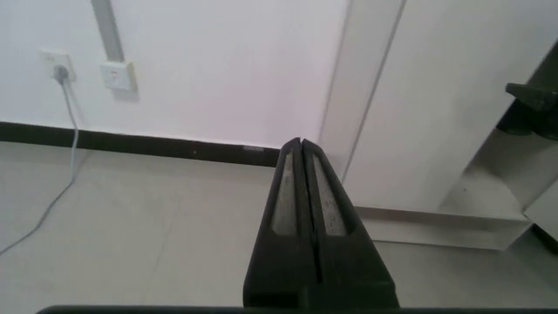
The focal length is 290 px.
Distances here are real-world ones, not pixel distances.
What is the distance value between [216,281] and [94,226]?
0.971 ft

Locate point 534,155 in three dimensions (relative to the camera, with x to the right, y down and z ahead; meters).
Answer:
(0.556, -0.011, 0.597)

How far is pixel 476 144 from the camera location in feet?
1.595

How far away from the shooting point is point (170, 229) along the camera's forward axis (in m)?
0.623

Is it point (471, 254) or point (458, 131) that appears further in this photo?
point (471, 254)

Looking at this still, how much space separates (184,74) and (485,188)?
763mm

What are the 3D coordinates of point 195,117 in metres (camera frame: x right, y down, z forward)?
(-0.204, -0.109, 0.712)

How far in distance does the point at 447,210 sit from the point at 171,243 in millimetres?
608

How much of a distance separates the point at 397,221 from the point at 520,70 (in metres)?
0.422

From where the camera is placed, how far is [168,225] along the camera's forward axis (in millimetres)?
631

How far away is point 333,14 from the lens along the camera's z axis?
0.573 meters

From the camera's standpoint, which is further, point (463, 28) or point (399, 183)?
point (399, 183)

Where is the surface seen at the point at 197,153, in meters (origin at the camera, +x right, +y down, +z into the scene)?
(-0.215, -0.021, 0.768)

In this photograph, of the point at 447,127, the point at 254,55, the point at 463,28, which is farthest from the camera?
the point at 254,55

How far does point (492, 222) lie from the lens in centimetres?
70.9

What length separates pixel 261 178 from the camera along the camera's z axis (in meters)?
0.773

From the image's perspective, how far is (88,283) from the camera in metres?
0.520

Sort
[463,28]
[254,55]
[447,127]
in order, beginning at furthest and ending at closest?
[254,55], [447,127], [463,28]

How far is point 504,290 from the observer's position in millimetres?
630

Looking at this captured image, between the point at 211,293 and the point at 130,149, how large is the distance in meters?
0.446

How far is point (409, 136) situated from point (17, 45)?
81.8cm

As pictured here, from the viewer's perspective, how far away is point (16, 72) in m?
0.636

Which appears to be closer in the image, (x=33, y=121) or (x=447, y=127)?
(x=447, y=127)
